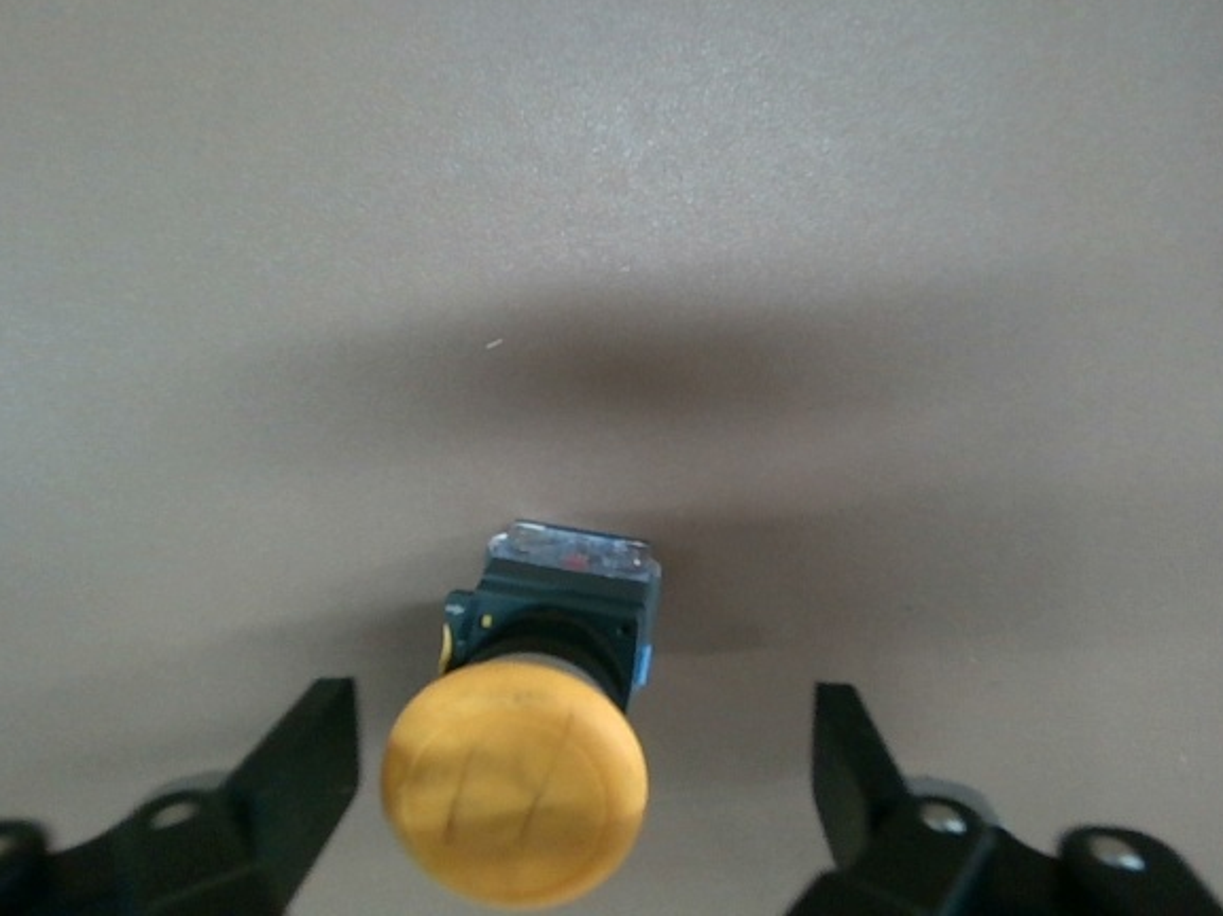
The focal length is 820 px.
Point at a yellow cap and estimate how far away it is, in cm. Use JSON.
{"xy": [511, 766], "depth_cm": 11.4}
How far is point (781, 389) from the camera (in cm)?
18.4
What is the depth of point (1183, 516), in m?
0.186
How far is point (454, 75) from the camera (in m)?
0.174
